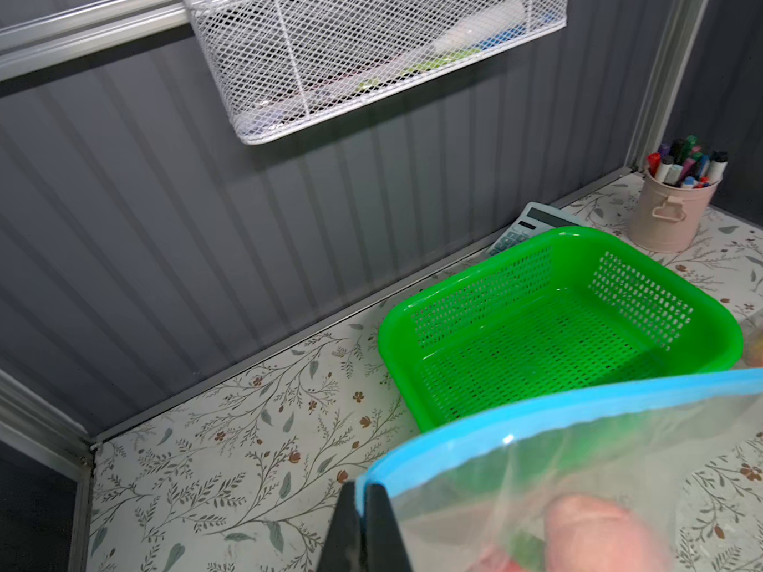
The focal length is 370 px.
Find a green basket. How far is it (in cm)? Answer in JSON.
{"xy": [569, 313], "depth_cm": 57.3}
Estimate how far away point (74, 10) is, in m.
0.336
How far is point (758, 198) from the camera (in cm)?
65.9
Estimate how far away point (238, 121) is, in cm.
34.8
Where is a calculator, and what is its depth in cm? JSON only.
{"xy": [540, 218], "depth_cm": 68.9}
